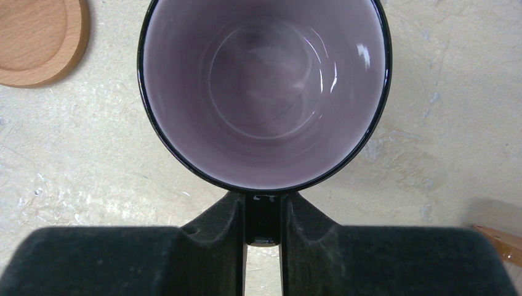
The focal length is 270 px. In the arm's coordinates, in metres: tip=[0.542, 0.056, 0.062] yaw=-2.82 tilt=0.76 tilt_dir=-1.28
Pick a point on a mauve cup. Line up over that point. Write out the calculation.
Mauve cup: pixel (265, 71)
Spot straight below the gripper: (263, 179)
Gap right in the image ~ 0.002 m
Gap up in the image ~ 0.063 m
Image right, in the arm's axes = (cos(yaw), sin(yaw)) = (cos(-2.82), sin(-2.82)) = (-0.949, -0.316)
Image up, in the arm's axes = (-sin(yaw), cos(yaw)) = (0.316, -0.949)
Move = gap right * image right + gap up * image up = 0.002 * (-0.949, -0.316) + 0.063 * (0.316, -0.949) = (0.018, -0.060) m
New position = tip + move = (0.542, 0.056) + (0.018, -0.060) = (0.560, -0.004) m
Length of the move = sqrt(0.018**2 + (-0.060)**2) = 0.063 m
Lined up before the move (within 0.02 m)? 0.063 >= 0.02, so no
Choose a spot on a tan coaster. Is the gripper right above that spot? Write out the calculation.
Tan coaster: pixel (44, 24)
Spot straight below the gripper: (263, 179)
Gap right in the image ~ -0.137 m
Gap up in the image ~ 0.092 m
Image right, in the arm's axes = (cos(yaw), sin(yaw)) = (cos(-2.82), sin(-2.82)) = (-0.949, -0.316)
Image up, in the arm's axes = (-sin(yaw), cos(yaw)) = (0.316, -0.949)
Move = gap right * image right + gap up * image up = -0.137 * (-0.949, -0.316) + 0.092 * (0.316, -0.949) = (0.159, -0.044) m
New position = tip + move = (0.542, 0.056) + (0.159, -0.044) = (0.701, 0.012) m
Length of the move = sqrt(0.159**2 + (-0.044)**2) = 0.165 m
Lined up (within 0.02 m)? 0.165 >= 0.02, so no
